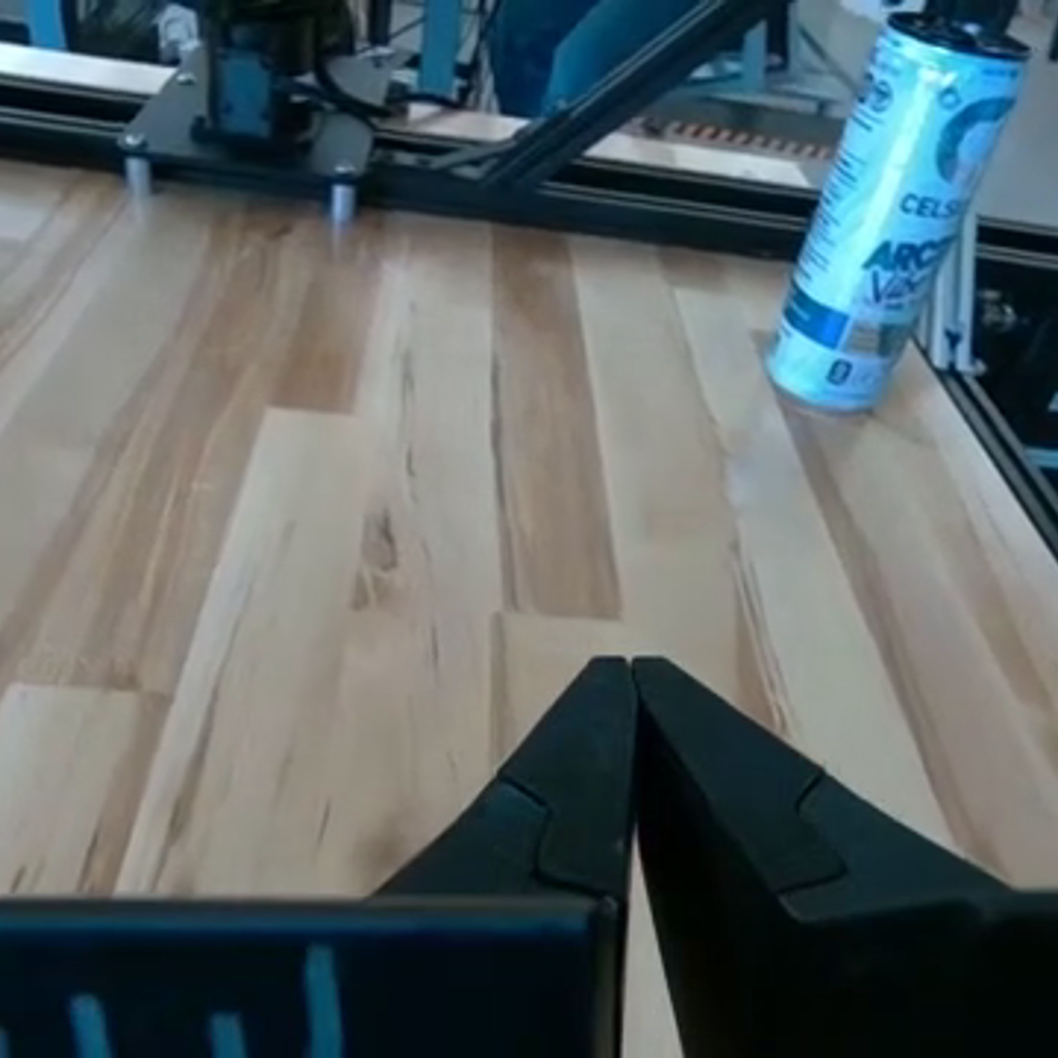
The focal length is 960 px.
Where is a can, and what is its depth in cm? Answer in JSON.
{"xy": [936, 104], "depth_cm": 34.9}
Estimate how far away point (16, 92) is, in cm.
53.1
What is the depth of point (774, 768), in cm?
7.6
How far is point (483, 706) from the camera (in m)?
0.280
